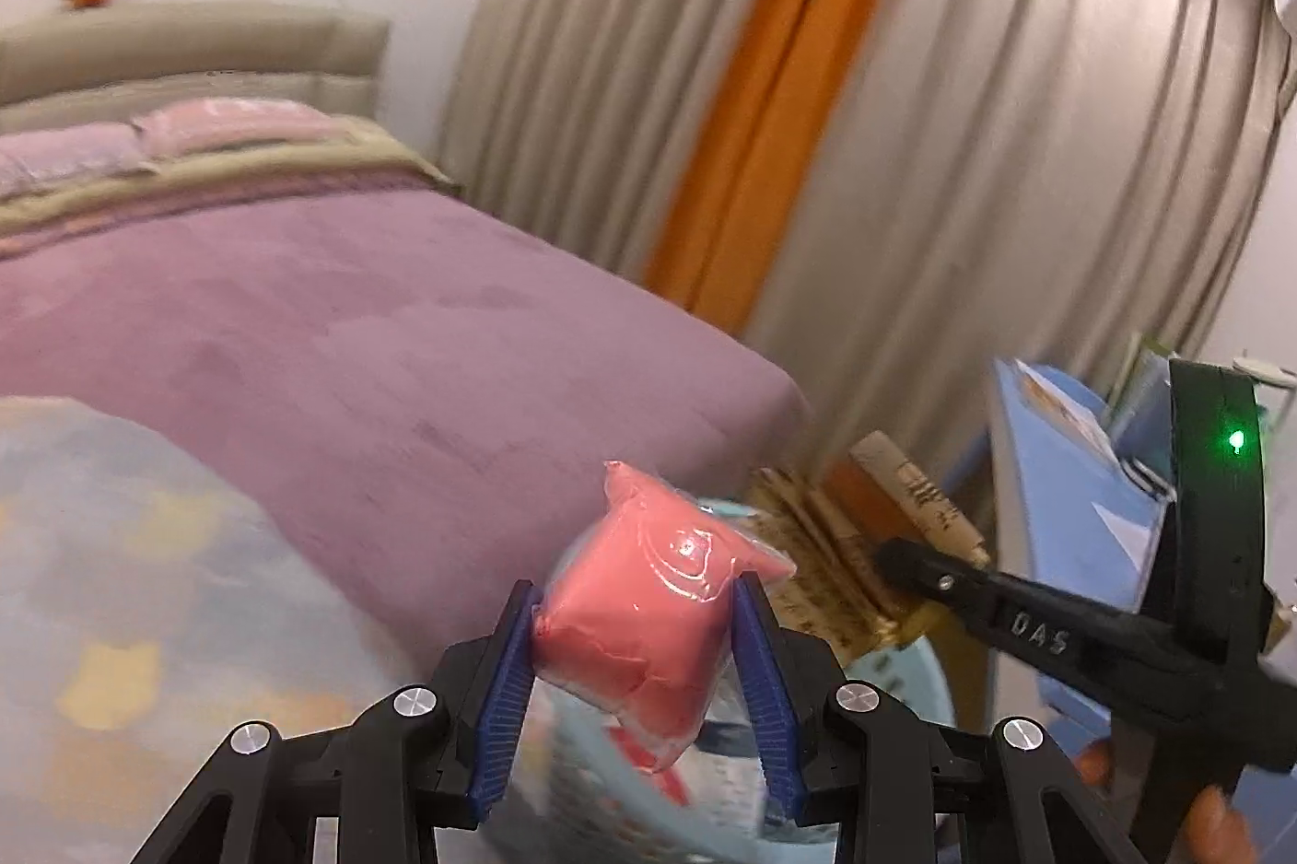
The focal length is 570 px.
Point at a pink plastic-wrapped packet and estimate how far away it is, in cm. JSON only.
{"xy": [631, 625], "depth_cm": 10.8}
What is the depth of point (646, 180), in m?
1.752
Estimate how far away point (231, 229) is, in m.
0.954
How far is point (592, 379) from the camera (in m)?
0.874
